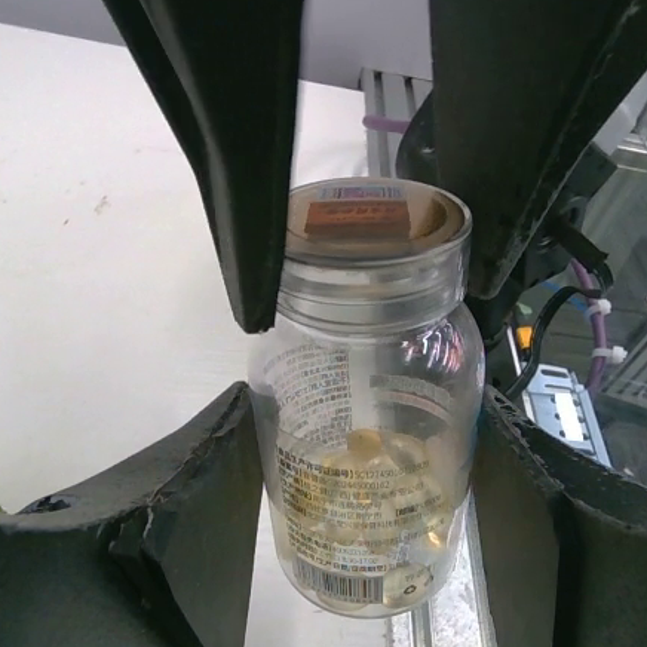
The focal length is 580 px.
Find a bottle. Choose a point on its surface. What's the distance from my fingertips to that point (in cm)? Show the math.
Where the fingertips would meet: at (370, 398), depth ≈ 14.9 cm
Bottle: at (367, 370), depth ≈ 10.3 cm
Ahead = object depth − fingertip depth = 10.3 − 14.9 = -4.6 cm
Right of the fingertips ≈ -0.1 cm
Down from the fingertips ≈ -1.1 cm
Total distance = √(ahead² + right² + down²) = √((-4.6)² + (-0.1)² + (-1.1)²) = 4.7 cm
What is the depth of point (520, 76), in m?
0.079
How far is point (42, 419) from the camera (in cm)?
25.6
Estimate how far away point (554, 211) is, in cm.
23.7
